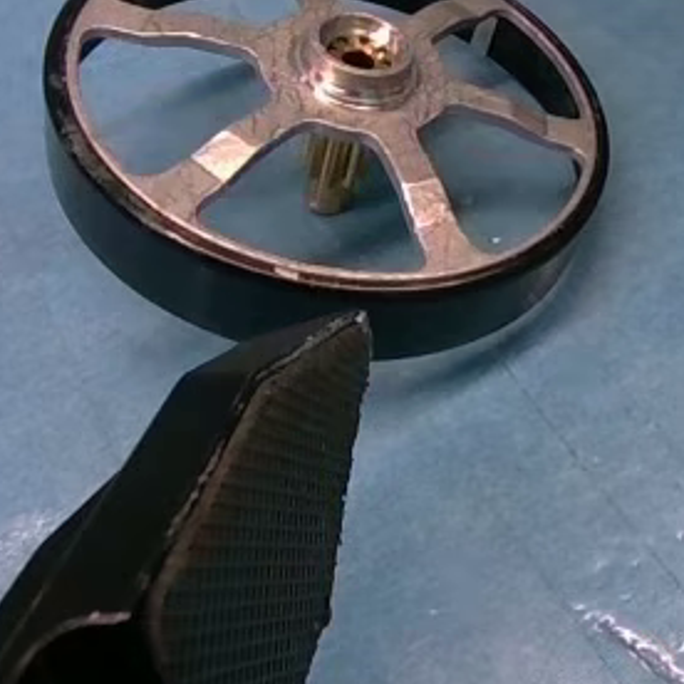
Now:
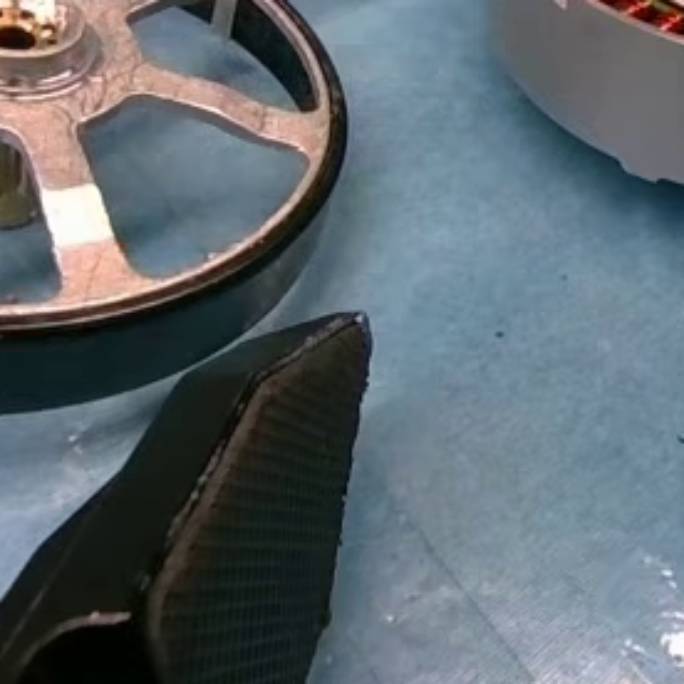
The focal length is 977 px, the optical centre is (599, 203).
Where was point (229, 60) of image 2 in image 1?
[486, 75]
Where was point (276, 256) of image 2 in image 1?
[569, 239]
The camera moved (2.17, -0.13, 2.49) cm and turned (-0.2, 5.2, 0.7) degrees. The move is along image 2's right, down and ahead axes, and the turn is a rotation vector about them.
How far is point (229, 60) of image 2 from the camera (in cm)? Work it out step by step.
Match in image 1: (486, 75)
Lens distortion: small
With the camera's turn undone = (486, 75) rotated by (0.2, -5.2, -0.7) degrees = (393, 72)
Disparity in x = 393 - 229 = 164 px
Pixels from centre = 393 - 599 = -206 px
Depth = (focal length * move right - pixels from centre * move ahead) / disparity = (977 * 2.17 - (-206) * 2.49) / 164 = (2120.09 - (-512.94)) / 164 = 2633.03 / 164 = 16.1 cm
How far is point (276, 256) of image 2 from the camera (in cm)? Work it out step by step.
Match in image 1: (569, 239)
Lens distortion: small
With the camera's turn undone = (569, 239) rotated by (0.2, -5.2, -0.7) degrees = (480, 237)
Disparity in x = 480 - 276 = 204 px
Pixels from centre = 480 - 599 = -119 px
Depth = (focal length * move right - pixels from centre * move ahead) / disparity = (977 * 2.17 - (-119) * 2.49) / 204 = (2120.09 - (-296.31)) / 204 = 2416.4 / 204 = 11.8 cm
